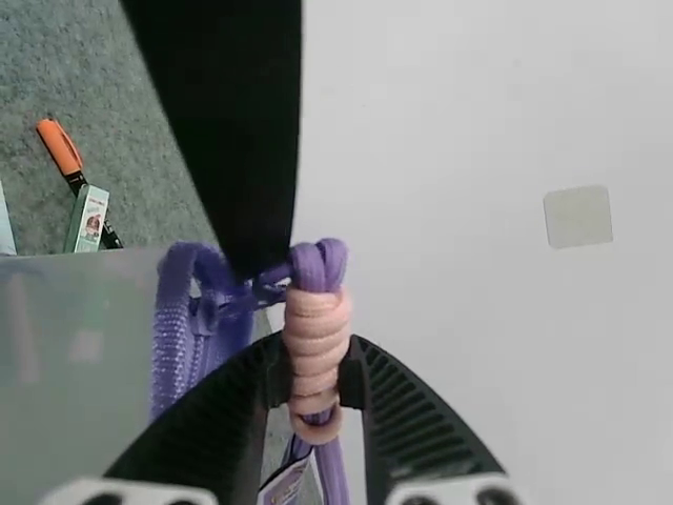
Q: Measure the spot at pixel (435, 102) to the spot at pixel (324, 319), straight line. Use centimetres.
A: 42.8 centimetres
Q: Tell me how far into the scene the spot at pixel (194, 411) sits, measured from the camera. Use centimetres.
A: 9.3 centimetres
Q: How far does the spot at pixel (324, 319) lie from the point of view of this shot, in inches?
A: 4.6 inches
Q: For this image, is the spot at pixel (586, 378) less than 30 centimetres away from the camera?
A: No
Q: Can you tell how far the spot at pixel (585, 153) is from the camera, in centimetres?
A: 46.4 centimetres
